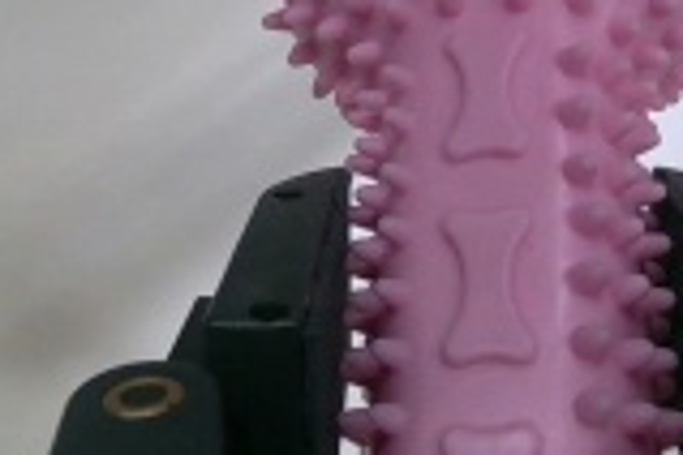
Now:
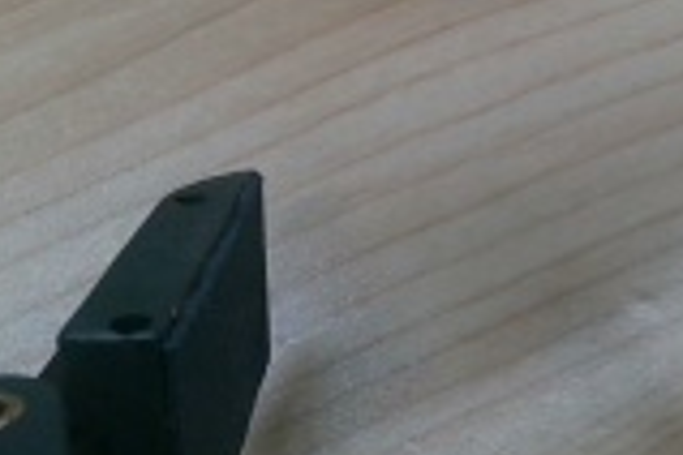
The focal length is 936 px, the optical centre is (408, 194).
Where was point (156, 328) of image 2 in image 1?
on the gripper
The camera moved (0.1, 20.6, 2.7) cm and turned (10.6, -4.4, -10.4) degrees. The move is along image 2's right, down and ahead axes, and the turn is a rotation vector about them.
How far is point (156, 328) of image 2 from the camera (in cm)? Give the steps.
Match in image 1: it moves with the camera, so can't triangulate
Depth ≈ 7.0 cm
